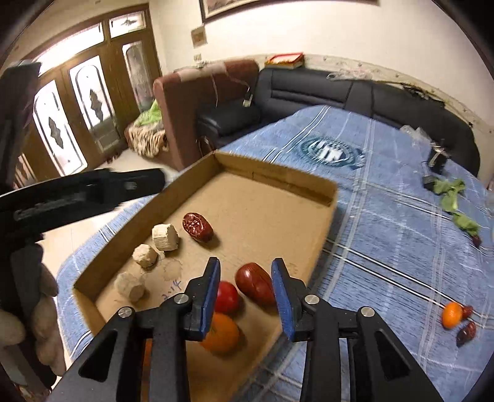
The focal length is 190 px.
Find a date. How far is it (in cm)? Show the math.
Location: (194, 224)
Edges: (189, 235), (205, 219)
Size in pixels = √((205 − 189)² + (235 − 219)²) = 23 px
Real size ≈ 2.6 cm
Depth = focal length × real size / size in pixels = 190 × 2.6 / 23 = 21.5 cm
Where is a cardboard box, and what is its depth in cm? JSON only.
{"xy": [265, 211], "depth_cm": 24.2}
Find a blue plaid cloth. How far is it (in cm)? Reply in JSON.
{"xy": [395, 254], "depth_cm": 17.4}
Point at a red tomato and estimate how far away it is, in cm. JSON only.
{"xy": [227, 300], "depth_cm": 14.5}
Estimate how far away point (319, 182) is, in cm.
22.5
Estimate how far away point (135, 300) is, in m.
0.167
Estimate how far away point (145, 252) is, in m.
0.193
